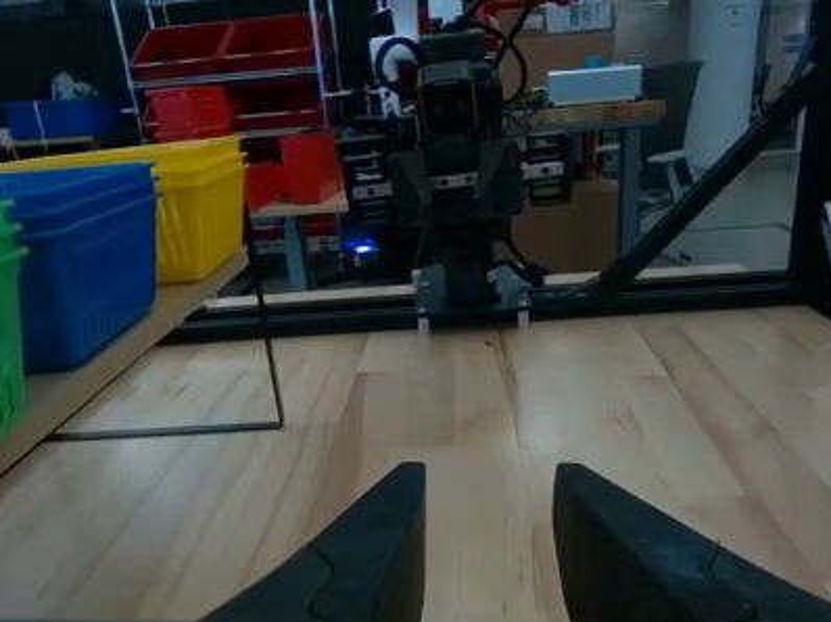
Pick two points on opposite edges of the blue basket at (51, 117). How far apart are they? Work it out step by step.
True size ~ 71.3 cm
Edges: (7, 120), (118, 116)
Size in the image = sqrt((118 - 7)**2 + (120 - 116)**2) = 111 px
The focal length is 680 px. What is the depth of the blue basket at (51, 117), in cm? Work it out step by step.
Depth = focal length * true size / size in the image = 680 * 71.3 / 111 = 436.8 cm
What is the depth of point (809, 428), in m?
0.49
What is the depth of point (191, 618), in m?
0.35
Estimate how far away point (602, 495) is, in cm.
9.2
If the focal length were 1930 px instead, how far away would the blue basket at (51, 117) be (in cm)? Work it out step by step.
Depth = focal length * true size / size in the image = 1930 * 71.3 / 111 = 1239.7 cm
